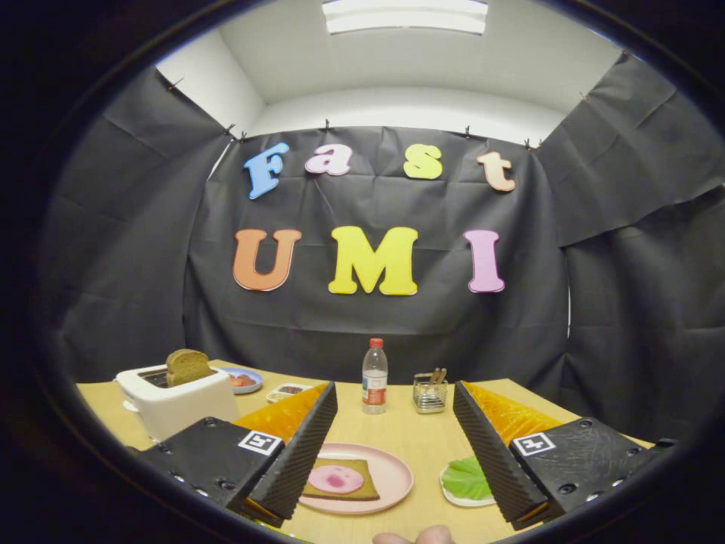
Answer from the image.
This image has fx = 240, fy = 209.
**Measure the table near <406, 431> to pixel <317, 363>, straight line. Answer in millimeters. Reply in plain English.**
About 555 mm apart.

**Measure pixel <504, 384> to pixel <352, 341>, straight line. Answer in millimeters. Reply in plain English.**
About 593 mm apart.

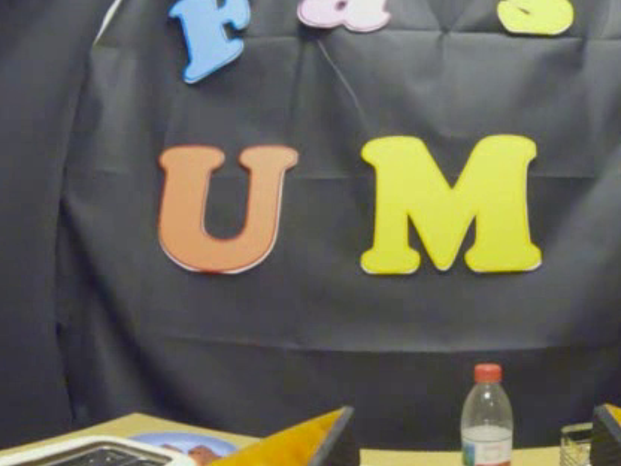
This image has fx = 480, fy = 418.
**Measure pixel <135, 56> to pixel <118, 405>, straight line. Answer in millimeters. Reply in plain English.**
About 932 mm apart.

**Measure pixel <493, 9> to pixel <123, 357>, straight line. Answer in millimeters. Reply in plain English.**
About 1249 mm apart.

